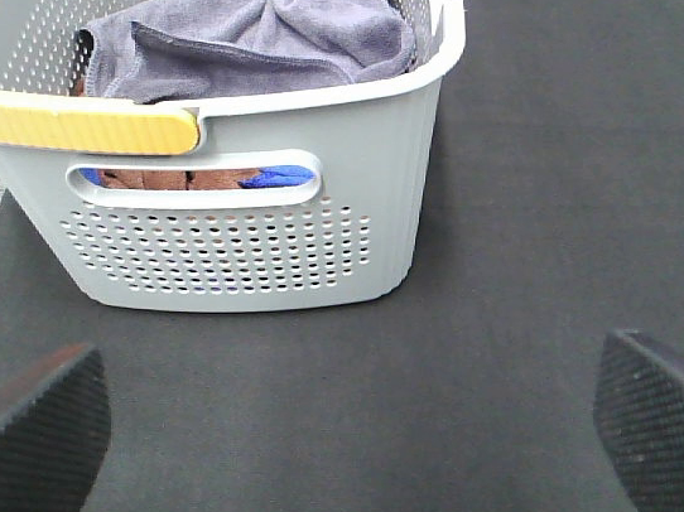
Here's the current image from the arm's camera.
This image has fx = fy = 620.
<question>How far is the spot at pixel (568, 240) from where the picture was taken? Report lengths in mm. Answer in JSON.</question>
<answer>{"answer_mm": 452}</answer>
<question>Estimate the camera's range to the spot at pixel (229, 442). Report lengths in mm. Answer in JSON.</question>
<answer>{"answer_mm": 373}</answer>
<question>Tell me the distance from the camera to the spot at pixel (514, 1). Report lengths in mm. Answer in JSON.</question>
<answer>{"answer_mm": 640}</answer>
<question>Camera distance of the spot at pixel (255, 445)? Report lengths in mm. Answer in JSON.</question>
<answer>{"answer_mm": 371}</answer>
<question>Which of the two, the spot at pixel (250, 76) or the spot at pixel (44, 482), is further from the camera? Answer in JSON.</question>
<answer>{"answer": "spot at pixel (250, 76)"}</answer>
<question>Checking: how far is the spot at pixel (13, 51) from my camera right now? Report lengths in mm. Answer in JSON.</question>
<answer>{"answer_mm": 367}</answer>
